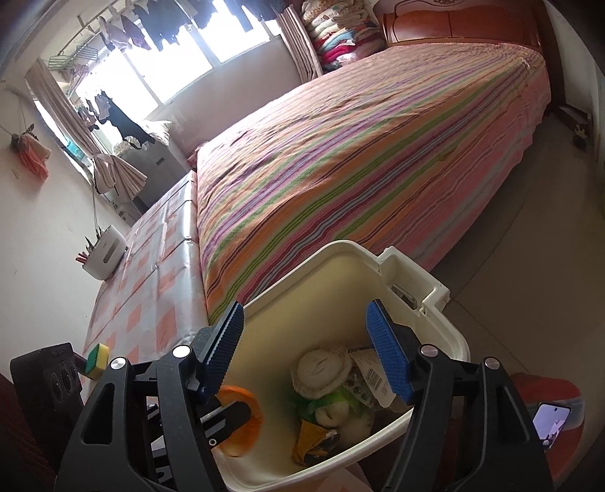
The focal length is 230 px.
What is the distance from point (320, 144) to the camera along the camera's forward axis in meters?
0.393

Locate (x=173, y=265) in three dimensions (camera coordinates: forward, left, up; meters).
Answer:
(0.394, 0.249, -0.034)

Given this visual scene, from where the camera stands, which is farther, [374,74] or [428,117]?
[374,74]

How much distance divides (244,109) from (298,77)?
2.609 ft

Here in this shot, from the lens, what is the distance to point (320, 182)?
32.9 centimetres

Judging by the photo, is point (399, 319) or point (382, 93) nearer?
point (399, 319)

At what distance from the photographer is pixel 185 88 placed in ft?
6.177

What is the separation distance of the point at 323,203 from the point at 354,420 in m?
0.298

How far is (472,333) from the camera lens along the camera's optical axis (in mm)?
435

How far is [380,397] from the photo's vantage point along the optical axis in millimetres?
191

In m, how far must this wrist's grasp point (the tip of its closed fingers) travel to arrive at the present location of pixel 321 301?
0.109

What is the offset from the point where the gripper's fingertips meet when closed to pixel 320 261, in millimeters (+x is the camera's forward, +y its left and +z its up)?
(96, -14, 24)

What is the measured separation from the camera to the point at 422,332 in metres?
0.165

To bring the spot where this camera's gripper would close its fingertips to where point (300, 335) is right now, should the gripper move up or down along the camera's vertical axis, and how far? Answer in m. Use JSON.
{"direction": "down", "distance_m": 0.062}

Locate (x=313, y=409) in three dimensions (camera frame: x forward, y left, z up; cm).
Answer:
(24.8, -1.2, -20.8)

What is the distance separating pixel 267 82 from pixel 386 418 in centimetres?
299.8

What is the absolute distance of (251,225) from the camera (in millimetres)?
328

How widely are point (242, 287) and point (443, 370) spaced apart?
29.6 centimetres

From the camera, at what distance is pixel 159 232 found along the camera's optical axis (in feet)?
1.951

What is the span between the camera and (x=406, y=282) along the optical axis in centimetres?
17.2

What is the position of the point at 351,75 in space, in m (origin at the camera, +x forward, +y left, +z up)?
(0.908, -0.239, 0.861)

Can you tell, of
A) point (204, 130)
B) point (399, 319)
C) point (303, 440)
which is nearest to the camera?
point (399, 319)

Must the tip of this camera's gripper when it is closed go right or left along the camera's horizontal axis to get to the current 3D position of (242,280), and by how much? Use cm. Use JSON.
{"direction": "left", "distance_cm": 8.9}

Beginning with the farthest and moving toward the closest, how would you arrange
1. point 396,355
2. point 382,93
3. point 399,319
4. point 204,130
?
point 204,130
point 382,93
point 399,319
point 396,355

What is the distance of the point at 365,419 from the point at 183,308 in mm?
285

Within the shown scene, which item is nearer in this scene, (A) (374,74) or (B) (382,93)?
(B) (382,93)

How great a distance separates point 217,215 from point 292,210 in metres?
0.172
